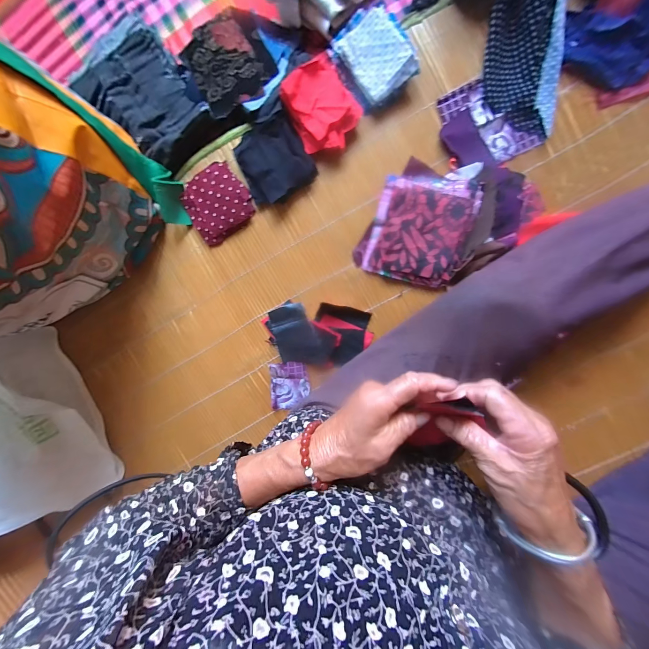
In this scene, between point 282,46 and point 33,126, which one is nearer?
point 33,126

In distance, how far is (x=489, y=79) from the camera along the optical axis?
32.8 centimetres

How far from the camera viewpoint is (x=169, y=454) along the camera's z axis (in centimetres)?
43.6

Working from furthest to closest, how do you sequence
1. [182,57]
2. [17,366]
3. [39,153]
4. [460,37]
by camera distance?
1. [17,366]
2. [182,57]
3. [460,37]
4. [39,153]

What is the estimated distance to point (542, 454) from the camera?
197 millimetres

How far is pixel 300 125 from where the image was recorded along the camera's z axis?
0.335m

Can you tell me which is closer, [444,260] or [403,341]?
[403,341]

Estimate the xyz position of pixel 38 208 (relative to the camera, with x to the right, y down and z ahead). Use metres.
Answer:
(-0.249, -0.101, 0.241)

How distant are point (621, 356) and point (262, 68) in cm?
57.6

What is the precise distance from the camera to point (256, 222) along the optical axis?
371mm

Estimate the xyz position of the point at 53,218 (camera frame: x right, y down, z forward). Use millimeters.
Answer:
(-247, -97, 253)

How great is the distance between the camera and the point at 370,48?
0.322 meters

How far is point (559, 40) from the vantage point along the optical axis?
1.026 ft

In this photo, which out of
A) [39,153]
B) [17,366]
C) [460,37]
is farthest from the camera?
[17,366]

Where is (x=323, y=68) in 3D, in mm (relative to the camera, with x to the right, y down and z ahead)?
(-1, -296, 321)

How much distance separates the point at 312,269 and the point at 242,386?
0.206 meters

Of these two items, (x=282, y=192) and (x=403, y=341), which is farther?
(x=282, y=192)

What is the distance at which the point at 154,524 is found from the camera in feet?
0.653

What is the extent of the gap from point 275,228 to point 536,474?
36.6 centimetres

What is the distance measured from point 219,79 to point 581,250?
0.457m

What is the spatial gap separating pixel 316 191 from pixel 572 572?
426 mm

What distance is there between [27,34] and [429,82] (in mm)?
596

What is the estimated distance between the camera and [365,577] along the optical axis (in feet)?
0.572
